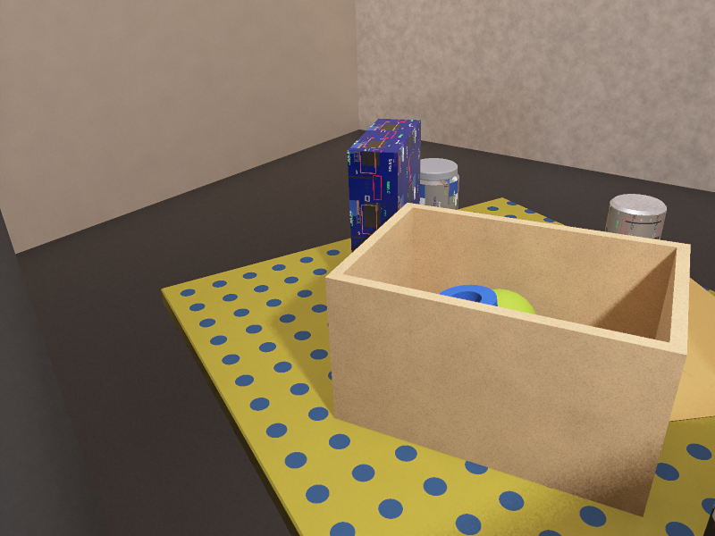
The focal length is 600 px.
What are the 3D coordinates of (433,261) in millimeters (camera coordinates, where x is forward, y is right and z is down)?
(721, 91, -8)

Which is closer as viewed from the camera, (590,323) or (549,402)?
(549,402)

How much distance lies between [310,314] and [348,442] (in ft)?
0.818

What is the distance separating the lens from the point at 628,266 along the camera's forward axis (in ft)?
2.030

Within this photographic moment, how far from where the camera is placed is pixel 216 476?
1771 mm

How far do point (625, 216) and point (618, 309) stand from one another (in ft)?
0.781

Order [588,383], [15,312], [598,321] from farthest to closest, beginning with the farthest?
[598,321] > [15,312] > [588,383]

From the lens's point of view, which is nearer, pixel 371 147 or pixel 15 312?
pixel 15 312

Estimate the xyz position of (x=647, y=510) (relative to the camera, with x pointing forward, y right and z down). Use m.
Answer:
(0.523, 0.251, 0.210)

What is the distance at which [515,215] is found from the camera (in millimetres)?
1100

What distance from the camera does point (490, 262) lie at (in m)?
0.688

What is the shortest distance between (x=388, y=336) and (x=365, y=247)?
4.09 inches

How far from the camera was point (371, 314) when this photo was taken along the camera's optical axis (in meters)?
0.554

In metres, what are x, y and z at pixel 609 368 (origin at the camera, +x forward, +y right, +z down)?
(0.469, 0.196, 0.078)

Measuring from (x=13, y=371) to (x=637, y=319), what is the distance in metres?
0.584

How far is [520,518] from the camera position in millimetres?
520

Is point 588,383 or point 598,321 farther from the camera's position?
point 598,321

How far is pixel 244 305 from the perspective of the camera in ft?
2.796

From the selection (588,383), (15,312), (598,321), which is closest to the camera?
(588,383)

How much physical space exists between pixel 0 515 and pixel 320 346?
0.505 m

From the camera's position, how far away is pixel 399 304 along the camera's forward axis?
53.4cm

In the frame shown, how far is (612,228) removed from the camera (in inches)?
33.65

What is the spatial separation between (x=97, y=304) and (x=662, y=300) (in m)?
2.533
